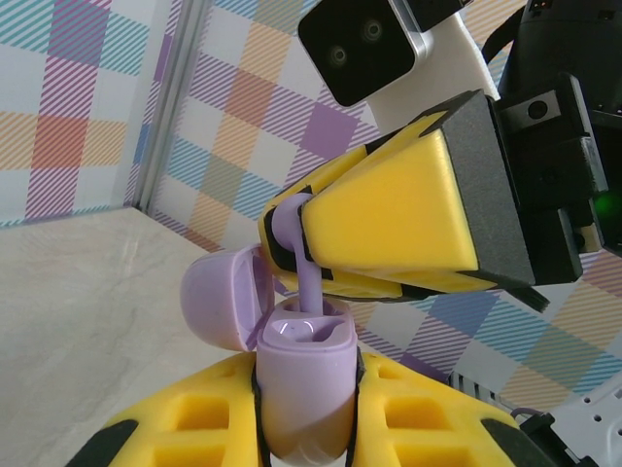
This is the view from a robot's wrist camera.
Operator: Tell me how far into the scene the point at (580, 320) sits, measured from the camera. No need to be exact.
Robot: 62 centimeters.
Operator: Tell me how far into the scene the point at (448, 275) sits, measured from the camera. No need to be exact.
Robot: 9 centimeters.
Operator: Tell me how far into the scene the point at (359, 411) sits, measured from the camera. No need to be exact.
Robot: 6 centimeters.
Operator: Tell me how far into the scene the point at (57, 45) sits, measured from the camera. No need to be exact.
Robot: 55 centimeters.
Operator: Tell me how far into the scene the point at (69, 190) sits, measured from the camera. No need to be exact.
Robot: 68 centimeters.
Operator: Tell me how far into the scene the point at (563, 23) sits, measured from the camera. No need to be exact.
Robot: 17 centimeters.
